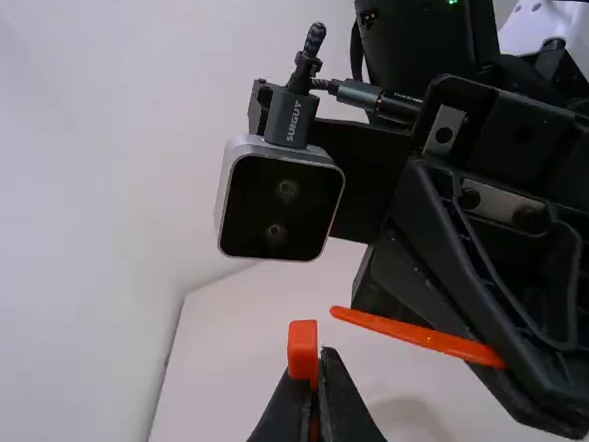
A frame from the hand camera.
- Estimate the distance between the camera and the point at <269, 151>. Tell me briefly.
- Close to 13.2 centimeters.
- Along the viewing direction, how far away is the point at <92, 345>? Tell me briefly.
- Roughly 58.9 centimeters from the viewpoint.
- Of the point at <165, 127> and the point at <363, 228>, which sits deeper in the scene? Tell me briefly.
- The point at <165, 127> is farther.
